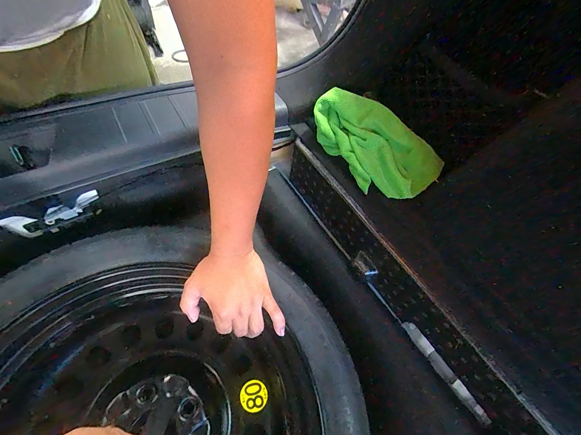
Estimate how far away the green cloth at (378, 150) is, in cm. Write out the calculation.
Opposite edges: (318, 98), (422, 191)
Actual size ~ 23.5 cm
Size in the image = sqrt((422 - 318)**2 + (191 - 98)**2) = 140 px
Focal length ~ 270 px
Distance = focal length * actual size / size in the image = 270 * 23.5 / 140 = 45.3 cm
